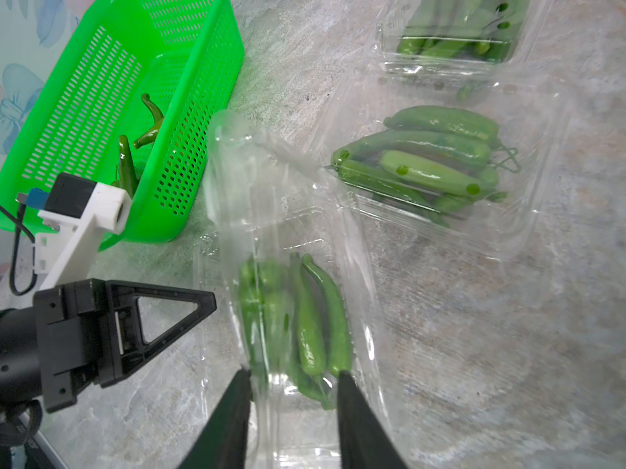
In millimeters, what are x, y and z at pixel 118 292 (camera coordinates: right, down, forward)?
(-141, 39, 183)

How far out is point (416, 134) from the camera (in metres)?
0.24

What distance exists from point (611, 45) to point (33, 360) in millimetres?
515

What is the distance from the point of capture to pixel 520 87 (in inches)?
10.60

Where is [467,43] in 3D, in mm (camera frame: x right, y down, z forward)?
(135, -157, 239)

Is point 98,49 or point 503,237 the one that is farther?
point 98,49

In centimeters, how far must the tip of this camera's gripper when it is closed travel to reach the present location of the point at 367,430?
3.4

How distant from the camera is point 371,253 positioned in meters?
0.26

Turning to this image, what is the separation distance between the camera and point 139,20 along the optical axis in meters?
0.41

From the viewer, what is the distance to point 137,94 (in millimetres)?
433

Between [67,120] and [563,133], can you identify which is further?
[67,120]

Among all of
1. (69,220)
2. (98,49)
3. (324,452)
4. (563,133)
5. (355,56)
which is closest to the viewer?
(69,220)

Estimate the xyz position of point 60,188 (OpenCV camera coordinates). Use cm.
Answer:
(-18.7, -3.2, 18.5)

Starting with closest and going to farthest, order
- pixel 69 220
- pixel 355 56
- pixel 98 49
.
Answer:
pixel 69 220 → pixel 355 56 → pixel 98 49

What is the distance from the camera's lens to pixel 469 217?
0.25 m

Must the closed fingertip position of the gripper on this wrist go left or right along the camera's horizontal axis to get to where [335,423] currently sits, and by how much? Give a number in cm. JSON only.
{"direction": "right", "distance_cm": 2.3}

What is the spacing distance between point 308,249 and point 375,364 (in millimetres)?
116

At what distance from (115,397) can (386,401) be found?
0.29 meters

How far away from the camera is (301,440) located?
0.22 m

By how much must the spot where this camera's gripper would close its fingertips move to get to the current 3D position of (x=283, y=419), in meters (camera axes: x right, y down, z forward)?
(-0.021, 0.100, 0.133)

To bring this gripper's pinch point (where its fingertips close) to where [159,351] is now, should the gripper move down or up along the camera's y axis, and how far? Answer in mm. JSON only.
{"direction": "down", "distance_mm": 31}

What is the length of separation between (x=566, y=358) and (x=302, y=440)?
20.8cm

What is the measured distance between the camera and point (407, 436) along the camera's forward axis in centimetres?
20.9

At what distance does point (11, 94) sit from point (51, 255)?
1.496ft

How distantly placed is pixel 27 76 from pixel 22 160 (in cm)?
21.9

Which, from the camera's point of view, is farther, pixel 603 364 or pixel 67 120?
pixel 67 120

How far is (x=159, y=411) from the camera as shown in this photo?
0.27 metres
